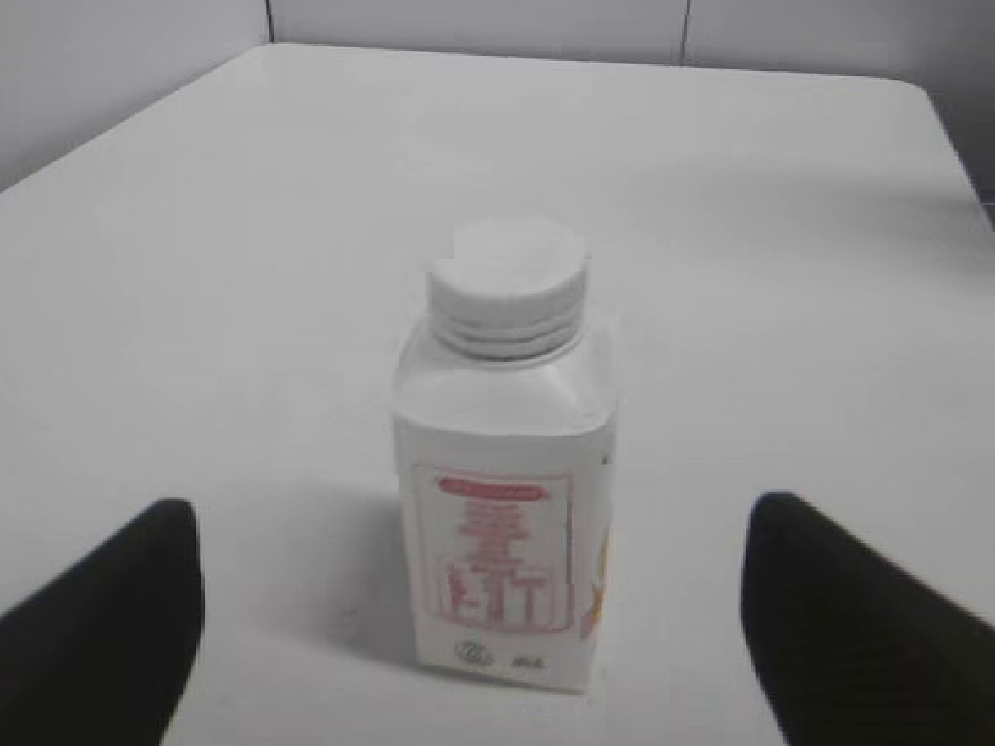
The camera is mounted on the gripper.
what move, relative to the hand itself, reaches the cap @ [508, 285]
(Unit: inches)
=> 0.3 inches to the right, 0.9 inches up, 2.2 inches forward
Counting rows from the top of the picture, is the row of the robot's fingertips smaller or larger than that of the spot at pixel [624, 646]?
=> smaller
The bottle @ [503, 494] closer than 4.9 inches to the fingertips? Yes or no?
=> yes
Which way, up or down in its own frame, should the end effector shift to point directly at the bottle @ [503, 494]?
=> down
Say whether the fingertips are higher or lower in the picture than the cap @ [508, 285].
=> lower
